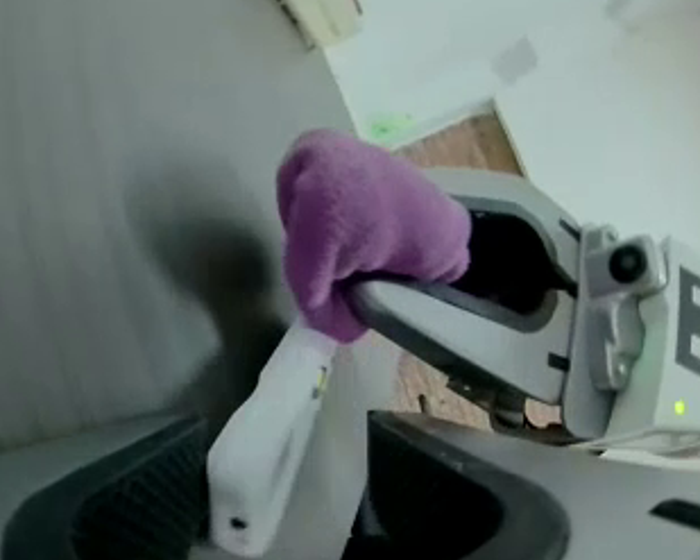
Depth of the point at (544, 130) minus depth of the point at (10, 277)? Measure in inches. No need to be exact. The depth of the point at (544, 130) exceeds that of the point at (10, 277) by 61 inches.
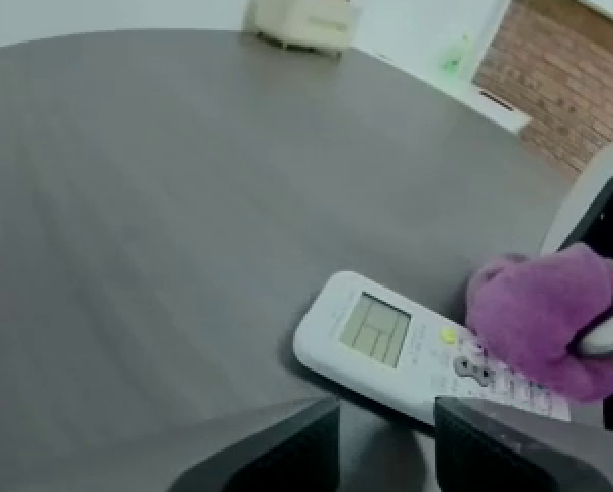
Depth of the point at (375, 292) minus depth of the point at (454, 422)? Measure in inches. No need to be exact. The depth of the point at (375, 292) exceeds that of the point at (454, 422) by 2 inches.
